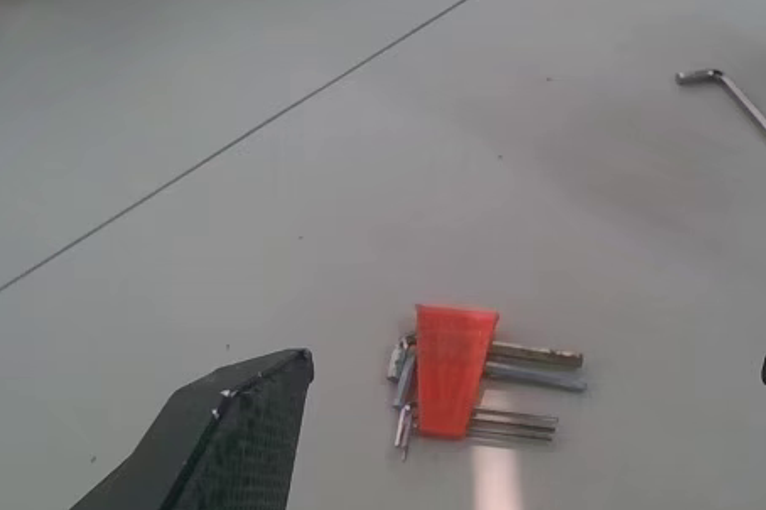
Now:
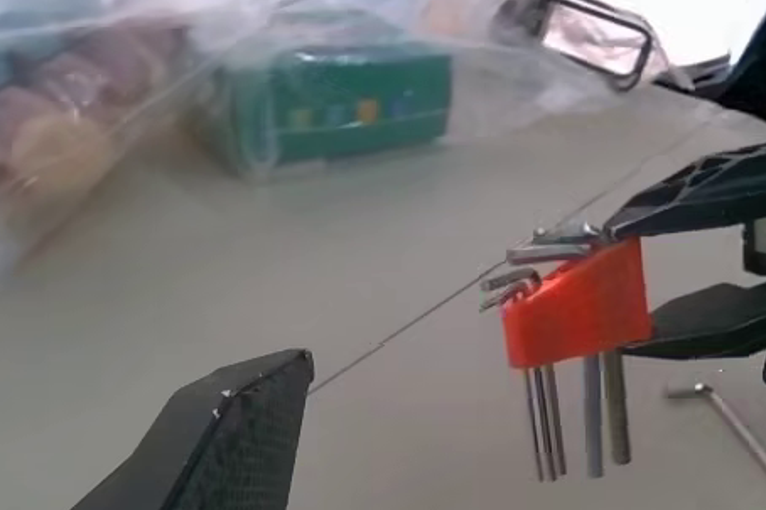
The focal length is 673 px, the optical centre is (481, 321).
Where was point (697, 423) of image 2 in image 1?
[707, 104]
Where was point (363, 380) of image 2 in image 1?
[382, 69]
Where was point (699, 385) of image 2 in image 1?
[710, 72]
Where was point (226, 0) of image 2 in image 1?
out of view
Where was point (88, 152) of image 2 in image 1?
out of view
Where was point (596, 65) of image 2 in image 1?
out of view
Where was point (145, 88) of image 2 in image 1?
out of view
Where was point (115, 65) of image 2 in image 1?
out of view
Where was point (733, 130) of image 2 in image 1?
out of view
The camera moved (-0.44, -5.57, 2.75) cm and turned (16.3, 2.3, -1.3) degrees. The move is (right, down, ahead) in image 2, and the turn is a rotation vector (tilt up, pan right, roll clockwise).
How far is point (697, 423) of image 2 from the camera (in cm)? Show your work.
Same point in image 1: (707, 104)
Lens distortion: small
Corrected for the turn = (707, 104) rotated by (-16.3, -2.3, 1.3) degrees = (670, 308)
Disparity in y = 308 - 423 = -115 px
Pixels from centre = 308 - 321 = -13 px
Depth = (focal length · move down - pixels from centre · move ahead) / disparity = (673 · (-5.57) - (-13) · 2.75) / (-115) = (-3748.61 - (-35.75)) / (-115) = -3712.86 / (-115) = 32.3 cm
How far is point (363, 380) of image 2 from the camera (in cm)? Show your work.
Same point in image 1: (382, 69)
Lens distortion: small
Corrected for the turn = (382, 69) rotated by (-16.3, -2.3, 1.3) degrees = (364, 268)
Disparity in y = 268 - 380 = -112 px
Pixels from centre = 268 - 321 = -53 px
Depth = (focal length · move down - pixels from centre · move ahead) / disparity = (673 · (-5.57) - (-53) · 2.75) / (-112) = (-3748.61 - (-145.75)) / (-112) = -3602.86 / (-112) = 32.2 cm
